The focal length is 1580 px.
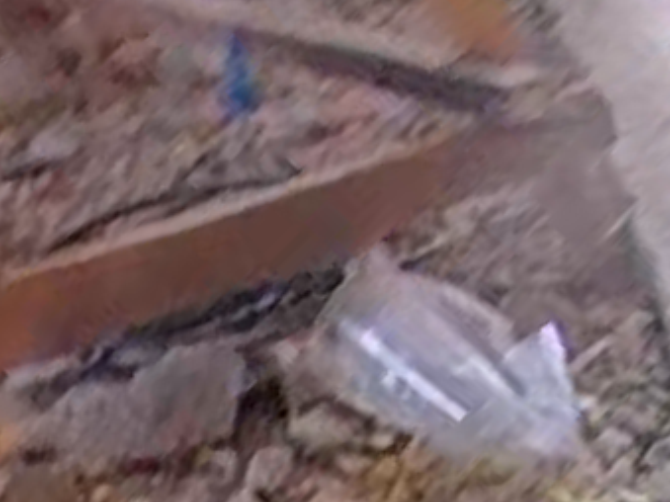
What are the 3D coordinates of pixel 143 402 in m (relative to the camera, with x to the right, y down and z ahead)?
(-0.148, 0.117, 1.233)

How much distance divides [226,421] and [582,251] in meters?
0.40

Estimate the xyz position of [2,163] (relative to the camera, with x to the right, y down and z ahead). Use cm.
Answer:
(-37.6, -10.0, 180.4)

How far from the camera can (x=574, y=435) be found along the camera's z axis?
1139mm

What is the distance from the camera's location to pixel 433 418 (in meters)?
1.15

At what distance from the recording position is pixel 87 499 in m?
1.15

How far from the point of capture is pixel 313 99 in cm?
192.4

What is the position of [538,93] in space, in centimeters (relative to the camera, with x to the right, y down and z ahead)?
(16.8, -13.0, 129.6)

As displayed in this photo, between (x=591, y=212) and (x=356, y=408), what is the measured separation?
13.68 inches

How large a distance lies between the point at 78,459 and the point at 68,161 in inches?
28.37

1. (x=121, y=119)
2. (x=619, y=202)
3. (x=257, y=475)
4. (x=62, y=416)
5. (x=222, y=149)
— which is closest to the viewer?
(x=257, y=475)

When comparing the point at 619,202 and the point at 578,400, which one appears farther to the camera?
the point at 619,202

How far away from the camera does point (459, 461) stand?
3.738 ft

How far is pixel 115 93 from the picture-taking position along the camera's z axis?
2.13 meters

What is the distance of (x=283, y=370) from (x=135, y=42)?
96.9 cm

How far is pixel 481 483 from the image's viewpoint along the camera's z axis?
3.715ft

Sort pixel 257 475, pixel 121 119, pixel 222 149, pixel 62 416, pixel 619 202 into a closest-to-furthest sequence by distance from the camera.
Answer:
pixel 257 475 < pixel 62 416 < pixel 619 202 < pixel 222 149 < pixel 121 119

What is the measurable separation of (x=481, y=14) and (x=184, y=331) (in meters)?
0.38

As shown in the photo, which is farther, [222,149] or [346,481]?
[222,149]

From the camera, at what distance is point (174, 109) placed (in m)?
2.08

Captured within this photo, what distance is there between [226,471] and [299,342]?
13.3 cm

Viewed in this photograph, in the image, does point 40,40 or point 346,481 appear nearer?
point 346,481

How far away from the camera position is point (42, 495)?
115.5cm
